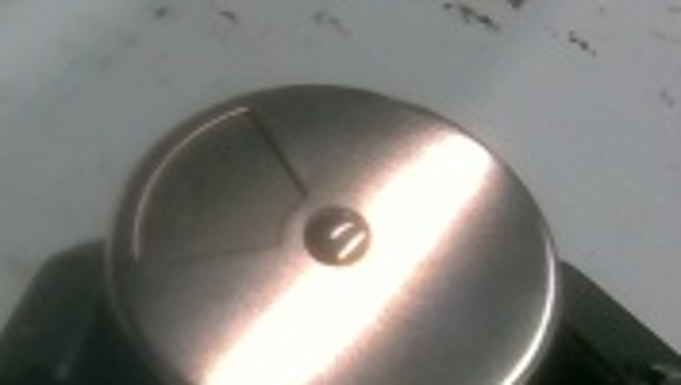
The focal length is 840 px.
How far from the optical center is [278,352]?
0.059 meters

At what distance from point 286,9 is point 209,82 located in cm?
3.3

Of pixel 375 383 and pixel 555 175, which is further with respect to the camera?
pixel 555 175

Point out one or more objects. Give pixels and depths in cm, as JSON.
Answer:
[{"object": "short brushed-steel cylindrical canister", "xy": [332, 279], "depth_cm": 6.3}]

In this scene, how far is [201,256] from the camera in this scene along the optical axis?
0.201 ft

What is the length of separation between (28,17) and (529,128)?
0.409 feet

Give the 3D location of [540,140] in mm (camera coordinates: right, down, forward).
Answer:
(44, -11, 200)

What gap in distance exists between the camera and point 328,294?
6.2cm

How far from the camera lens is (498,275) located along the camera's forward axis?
0.067 metres

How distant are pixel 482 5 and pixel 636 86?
4.3 centimetres

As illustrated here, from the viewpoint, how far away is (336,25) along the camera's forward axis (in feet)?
0.712

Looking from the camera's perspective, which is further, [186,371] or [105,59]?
[105,59]

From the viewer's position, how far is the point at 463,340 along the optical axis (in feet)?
0.206

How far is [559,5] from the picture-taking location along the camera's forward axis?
0.759 feet

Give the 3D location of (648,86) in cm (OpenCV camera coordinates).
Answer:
(7.2, -2.4, 21.5)

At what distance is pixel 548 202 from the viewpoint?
188mm

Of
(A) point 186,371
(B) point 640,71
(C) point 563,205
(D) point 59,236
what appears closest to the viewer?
(A) point 186,371

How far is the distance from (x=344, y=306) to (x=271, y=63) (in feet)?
0.493
